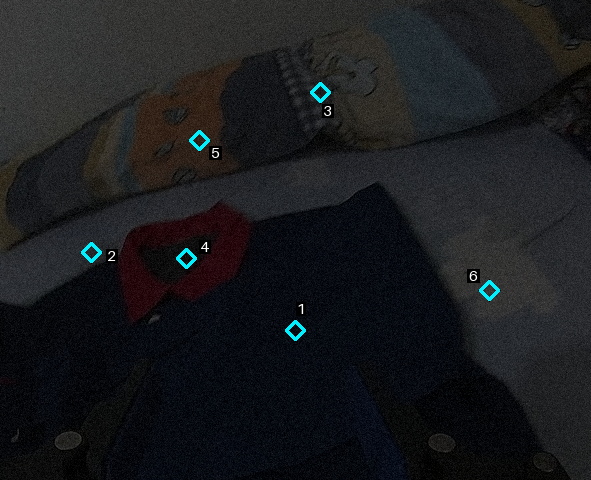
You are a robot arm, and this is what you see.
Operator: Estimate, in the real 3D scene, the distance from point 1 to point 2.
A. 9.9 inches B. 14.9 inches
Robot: B.
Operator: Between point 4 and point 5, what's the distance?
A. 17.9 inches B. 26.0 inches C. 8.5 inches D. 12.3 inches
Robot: C.
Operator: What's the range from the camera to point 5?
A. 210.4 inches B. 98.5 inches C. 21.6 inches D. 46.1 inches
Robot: C.
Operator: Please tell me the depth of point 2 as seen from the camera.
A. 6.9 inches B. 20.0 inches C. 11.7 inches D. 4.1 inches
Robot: B.
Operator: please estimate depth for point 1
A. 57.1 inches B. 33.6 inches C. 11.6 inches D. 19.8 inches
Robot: C.
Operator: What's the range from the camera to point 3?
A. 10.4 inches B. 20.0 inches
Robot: B.
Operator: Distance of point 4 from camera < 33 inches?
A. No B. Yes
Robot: B.
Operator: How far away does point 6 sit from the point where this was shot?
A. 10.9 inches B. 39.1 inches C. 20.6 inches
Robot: A.
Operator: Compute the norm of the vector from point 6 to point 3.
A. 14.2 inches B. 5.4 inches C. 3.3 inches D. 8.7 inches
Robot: A.
